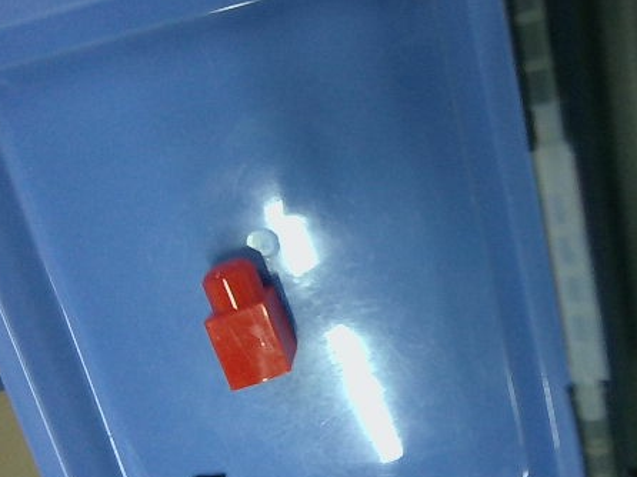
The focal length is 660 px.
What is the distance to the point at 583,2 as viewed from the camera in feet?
0.479

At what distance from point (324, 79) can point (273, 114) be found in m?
0.029

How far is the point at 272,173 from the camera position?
323mm

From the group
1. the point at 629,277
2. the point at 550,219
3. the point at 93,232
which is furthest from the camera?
the point at 93,232

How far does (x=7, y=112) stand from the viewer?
32.4cm

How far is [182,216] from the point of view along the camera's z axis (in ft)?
1.081

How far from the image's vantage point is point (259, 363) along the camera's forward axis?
309mm

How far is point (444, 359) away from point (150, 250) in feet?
0.518

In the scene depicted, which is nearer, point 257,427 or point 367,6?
point 367,6

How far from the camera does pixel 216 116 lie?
318 millimetres

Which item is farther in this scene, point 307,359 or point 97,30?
point 307,359

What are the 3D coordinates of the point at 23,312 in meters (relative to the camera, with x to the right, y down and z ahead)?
(-0.141, 0.035, 0.329)

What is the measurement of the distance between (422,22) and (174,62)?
11.5 centimetres

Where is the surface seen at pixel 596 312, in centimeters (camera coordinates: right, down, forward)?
(7.2, 1.9, 16.7)

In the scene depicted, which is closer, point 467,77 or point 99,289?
point 467,77

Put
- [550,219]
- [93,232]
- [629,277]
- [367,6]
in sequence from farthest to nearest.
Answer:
[93,232] → [367,6] → [550,219] → [629,277]

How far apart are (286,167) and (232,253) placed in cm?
5.1

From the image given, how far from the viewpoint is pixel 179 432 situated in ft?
1.163

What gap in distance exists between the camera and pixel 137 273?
0.337 m

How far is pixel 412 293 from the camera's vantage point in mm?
331

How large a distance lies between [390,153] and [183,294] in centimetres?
12.5

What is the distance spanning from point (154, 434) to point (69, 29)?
204 mm

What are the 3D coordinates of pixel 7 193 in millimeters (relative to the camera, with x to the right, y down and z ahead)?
(-148, -21, 329)
